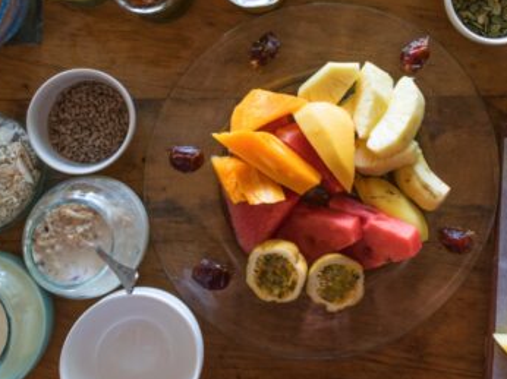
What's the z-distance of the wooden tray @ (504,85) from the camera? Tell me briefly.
Close to 81 centimeters.
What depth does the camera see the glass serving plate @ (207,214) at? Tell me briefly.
About 81 centimeters.
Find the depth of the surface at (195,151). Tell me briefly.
That's 80 centimeters.
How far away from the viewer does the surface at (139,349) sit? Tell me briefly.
I'd say 77 centimeters.
